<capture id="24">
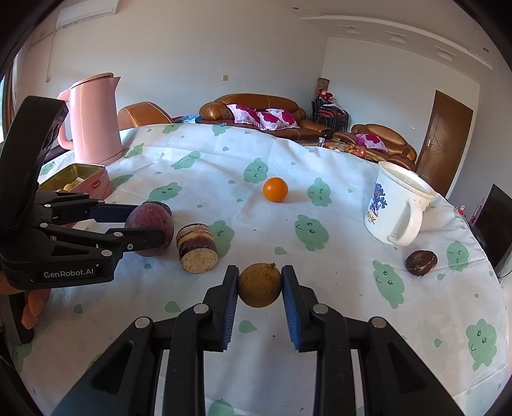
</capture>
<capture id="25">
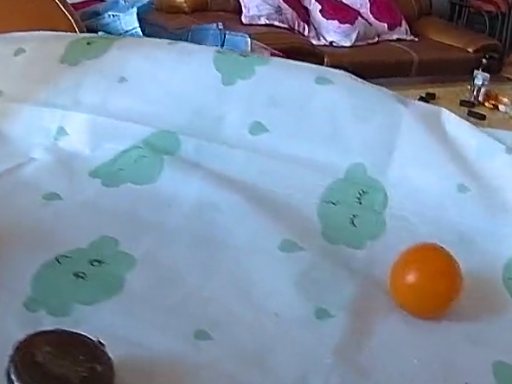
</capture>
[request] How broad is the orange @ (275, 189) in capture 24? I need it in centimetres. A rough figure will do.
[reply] roughly 4 centimetres
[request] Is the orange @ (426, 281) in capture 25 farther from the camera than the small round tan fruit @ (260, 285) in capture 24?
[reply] yes
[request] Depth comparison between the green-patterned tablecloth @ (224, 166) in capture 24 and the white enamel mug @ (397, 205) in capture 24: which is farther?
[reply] the green-patterned tablecloth
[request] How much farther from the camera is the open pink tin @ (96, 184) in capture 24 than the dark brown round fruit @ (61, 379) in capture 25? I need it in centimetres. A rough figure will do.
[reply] 5 centimetres
